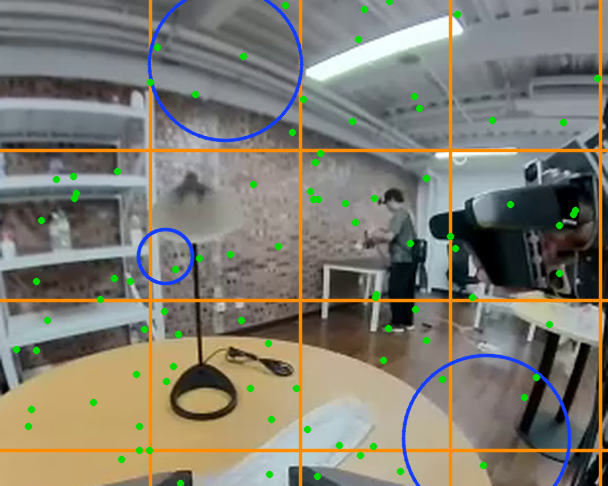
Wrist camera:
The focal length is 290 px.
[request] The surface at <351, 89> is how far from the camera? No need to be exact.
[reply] roughly 13 feet
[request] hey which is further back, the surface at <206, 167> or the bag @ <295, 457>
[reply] the surface at <206, 167>
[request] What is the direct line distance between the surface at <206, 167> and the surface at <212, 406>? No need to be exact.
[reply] roughly 8 feet
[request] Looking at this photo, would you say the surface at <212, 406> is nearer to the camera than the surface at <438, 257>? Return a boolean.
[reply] true
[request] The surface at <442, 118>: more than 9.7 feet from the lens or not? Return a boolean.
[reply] true
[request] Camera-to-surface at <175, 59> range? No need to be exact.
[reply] roughly 7 feet
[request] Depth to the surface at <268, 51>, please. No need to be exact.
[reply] roughly 10 feet
